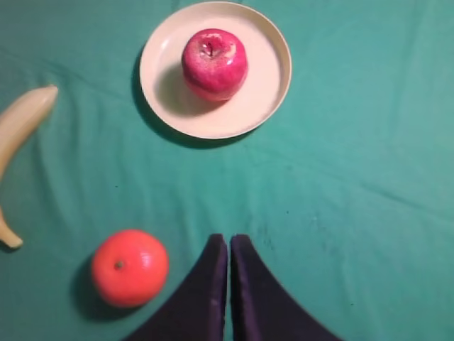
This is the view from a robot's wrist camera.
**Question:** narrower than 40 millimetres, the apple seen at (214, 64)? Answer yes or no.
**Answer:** no

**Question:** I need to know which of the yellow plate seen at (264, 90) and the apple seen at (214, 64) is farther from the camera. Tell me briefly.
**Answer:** The yellow plate, by depth.

